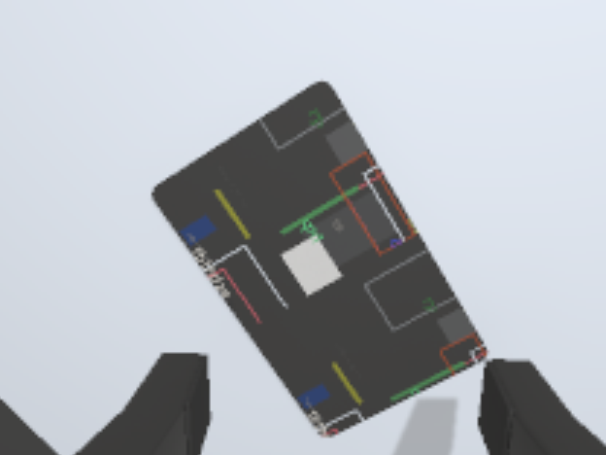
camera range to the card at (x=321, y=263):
18.0 cm
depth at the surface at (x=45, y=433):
20.3 cm
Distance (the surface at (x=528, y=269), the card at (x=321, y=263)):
5.4 cm
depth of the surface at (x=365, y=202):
17.5 cm
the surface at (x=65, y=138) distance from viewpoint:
17.8 cm
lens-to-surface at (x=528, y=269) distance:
17.7 cm
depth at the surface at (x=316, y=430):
19.5 cm
